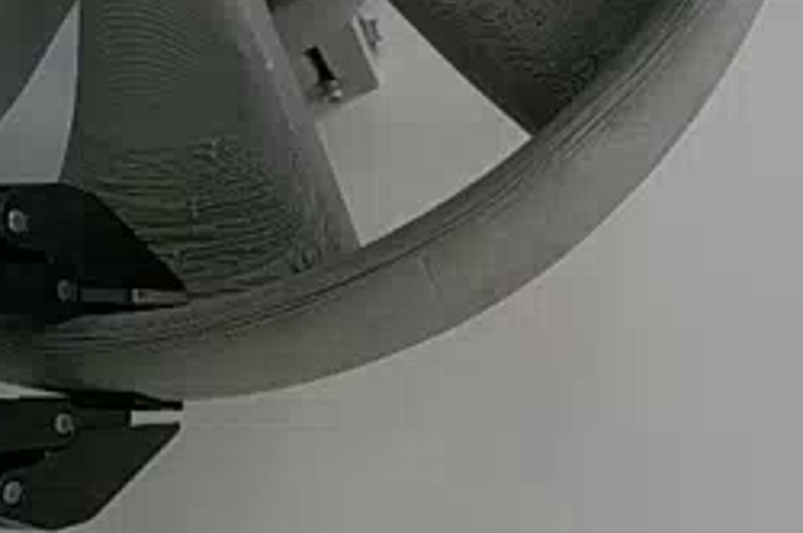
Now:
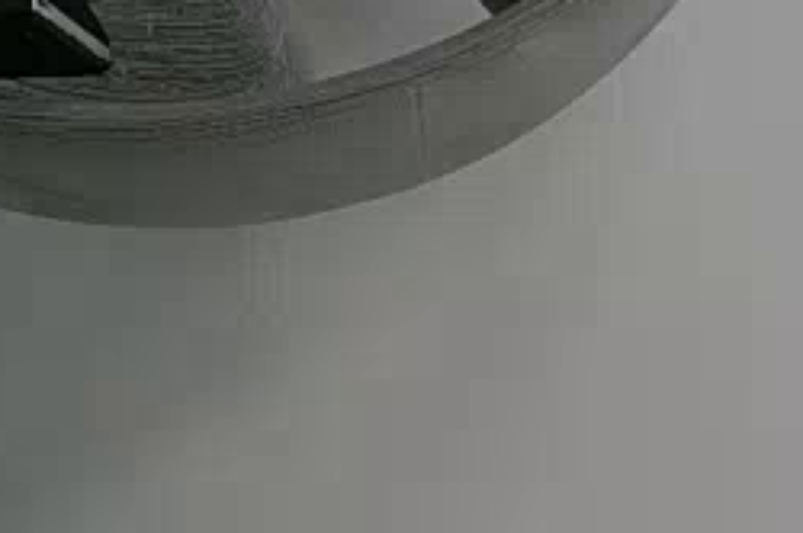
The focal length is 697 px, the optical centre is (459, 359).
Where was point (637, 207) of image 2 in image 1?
[620, 260]
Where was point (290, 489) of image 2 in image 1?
[310, 513]
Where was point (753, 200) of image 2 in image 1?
[726, 254]
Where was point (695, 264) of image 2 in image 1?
[672, 314]
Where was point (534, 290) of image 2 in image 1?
[526, 337]
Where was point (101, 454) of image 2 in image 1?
[145, 480]
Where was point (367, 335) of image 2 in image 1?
[376, 377]
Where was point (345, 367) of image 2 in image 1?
[357, 406]
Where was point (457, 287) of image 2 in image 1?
[456, 333]
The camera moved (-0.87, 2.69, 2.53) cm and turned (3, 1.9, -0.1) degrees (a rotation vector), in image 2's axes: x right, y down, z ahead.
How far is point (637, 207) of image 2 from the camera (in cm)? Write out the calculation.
Same point in image 1: (620, 260)
Lens distortion: small
Corrected for the turn = (620, 260) rotated by (-3, -1.9, 0.1) degrees = (595, 298)
Parallax in y = 298 − 207 = 91 px
Pixels from centre = 298 − 359 = -61 px
Depth = (focal length × move down − pixels from centre × move ahead) / parallax = (697 × 2.69 − (-61) × 2.53) / 91 = (1874.93 − (-154.33)) / 91 = 2029.26 / 91 = 22.3 cm
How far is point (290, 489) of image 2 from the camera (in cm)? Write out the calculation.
Same point in image 1: (310, 513)
Lens distortion: small
Corrected for the turn = (310, 513) rotated by (-3, -1.9, 0.1) degrees = (283, 553)
Parallax in y = 553 − 489 = 64 px
Pixels from centre = 553 − 359 = 194 px
Depth = (focal length × move down − pixels from centre × move ahead) / parallax = (697 × 2.69 − 194 × 2.53) / 64 = (1874.93 − 490.82) / 64 = 1384.11 / 64 = 21.6 cm
